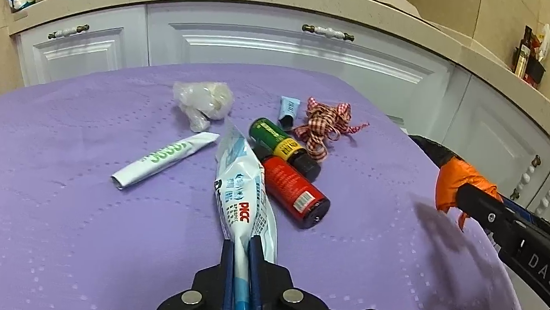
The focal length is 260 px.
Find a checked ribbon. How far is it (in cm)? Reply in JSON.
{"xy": [325, 127], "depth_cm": 22.5}
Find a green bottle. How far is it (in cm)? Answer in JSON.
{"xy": [279, 142], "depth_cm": 19.9}
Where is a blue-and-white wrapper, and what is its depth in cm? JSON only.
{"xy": [242, 192], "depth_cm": 14.1}
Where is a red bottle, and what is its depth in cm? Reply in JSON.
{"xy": [294, 187], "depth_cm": 16.1}
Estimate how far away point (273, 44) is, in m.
0.495
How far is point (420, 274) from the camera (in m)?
0.135
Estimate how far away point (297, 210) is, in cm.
15.5
